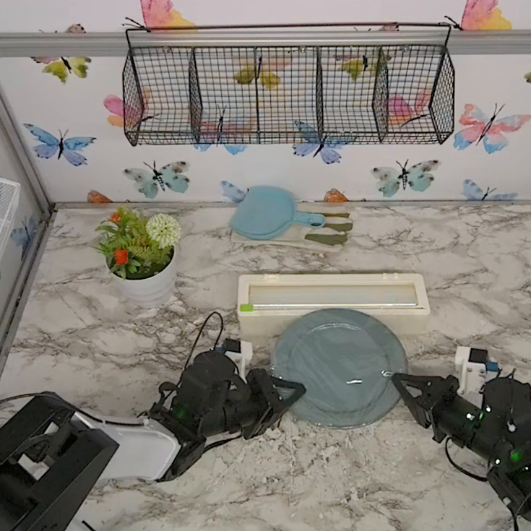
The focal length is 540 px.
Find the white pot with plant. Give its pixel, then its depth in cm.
(139, 254), 94.9 cm
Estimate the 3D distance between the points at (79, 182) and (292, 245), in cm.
49.6
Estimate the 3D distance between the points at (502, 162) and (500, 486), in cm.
72.5
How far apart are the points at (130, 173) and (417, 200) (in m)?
0.662
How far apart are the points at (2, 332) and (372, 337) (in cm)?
72.5
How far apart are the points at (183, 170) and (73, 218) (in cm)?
26.8
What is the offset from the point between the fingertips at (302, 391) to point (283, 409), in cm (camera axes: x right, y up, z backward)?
-3.1, -0.9, 7.0
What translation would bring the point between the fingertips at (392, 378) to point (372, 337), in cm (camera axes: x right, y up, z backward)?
-2.2, 5.6, -5.6
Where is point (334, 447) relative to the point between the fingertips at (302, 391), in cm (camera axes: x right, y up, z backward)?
5.3, -9.5, -1.9
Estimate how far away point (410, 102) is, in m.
1.027
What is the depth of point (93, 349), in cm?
100.5
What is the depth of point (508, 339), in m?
1.016
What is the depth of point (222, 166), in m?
1.190
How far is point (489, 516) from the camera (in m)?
0.823
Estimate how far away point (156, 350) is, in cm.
100.1
